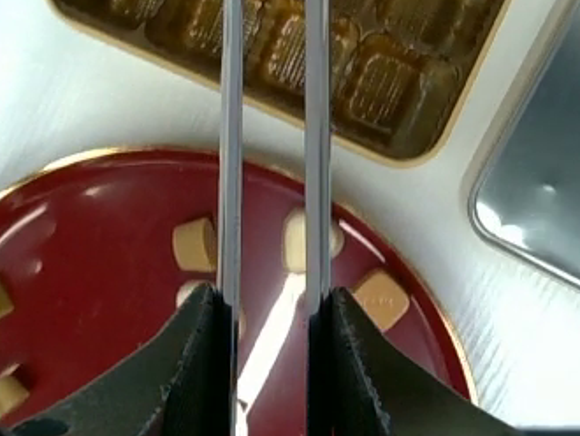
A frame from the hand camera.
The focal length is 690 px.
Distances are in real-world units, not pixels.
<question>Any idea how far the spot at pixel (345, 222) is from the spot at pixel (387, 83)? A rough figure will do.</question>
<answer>7 cm</answer>
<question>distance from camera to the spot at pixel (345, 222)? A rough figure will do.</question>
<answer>33 cm</answer>
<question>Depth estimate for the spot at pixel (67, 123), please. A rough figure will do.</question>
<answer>35 cm</answer>
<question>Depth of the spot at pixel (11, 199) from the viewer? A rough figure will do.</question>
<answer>34 cm</answer>
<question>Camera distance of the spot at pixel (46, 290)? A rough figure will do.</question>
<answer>36 cm</answer>
